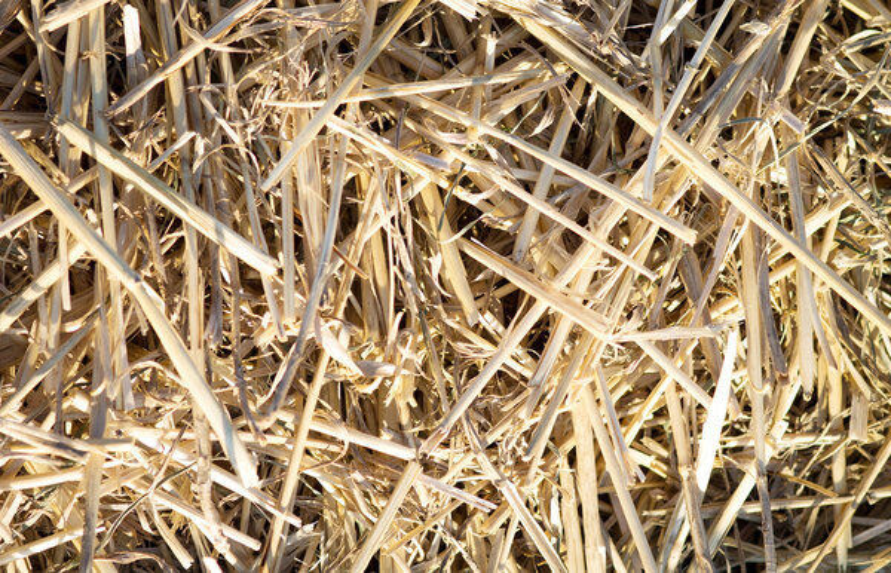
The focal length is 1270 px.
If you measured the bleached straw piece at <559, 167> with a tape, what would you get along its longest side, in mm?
about 100 mm
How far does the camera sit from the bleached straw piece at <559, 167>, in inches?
about 15.7 in
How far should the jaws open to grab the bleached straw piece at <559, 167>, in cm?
about 0.4 cm
